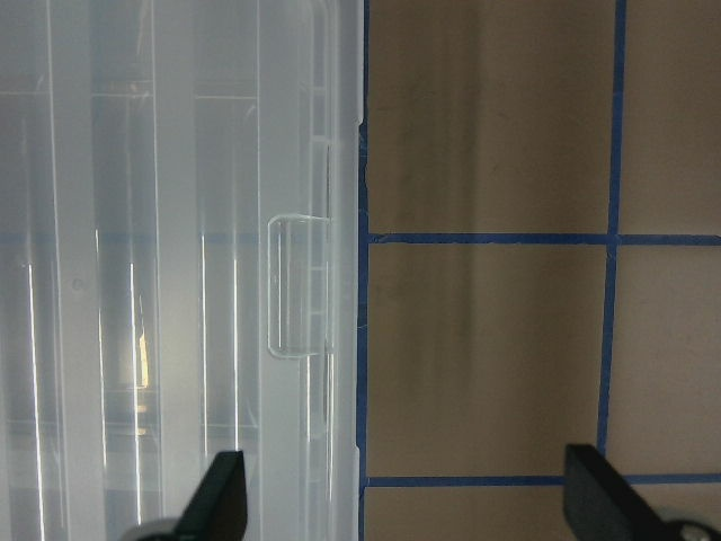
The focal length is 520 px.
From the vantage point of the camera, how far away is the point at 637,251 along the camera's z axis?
1.636 ft

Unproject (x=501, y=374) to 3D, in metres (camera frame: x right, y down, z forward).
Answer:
(0.135, 0.101, 0.508)

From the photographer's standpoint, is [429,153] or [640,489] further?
[640,489]

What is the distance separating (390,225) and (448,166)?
78 millimetres

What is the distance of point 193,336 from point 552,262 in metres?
0.336

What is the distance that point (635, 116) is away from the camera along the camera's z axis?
1.598ft

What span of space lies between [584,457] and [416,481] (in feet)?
1.355

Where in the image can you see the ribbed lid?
(170,225)

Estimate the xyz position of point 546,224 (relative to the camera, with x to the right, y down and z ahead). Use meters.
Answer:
(0.174, -0.043, 0.495)

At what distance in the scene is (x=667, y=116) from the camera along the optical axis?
487 millimetres

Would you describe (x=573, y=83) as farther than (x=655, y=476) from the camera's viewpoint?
No

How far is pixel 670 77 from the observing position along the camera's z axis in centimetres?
48.4

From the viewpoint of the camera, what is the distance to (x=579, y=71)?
482 mm

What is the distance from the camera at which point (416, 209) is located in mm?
491

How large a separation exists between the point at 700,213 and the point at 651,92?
0.404ft

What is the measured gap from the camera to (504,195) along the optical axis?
0.492m

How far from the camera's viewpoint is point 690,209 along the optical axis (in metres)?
0.496
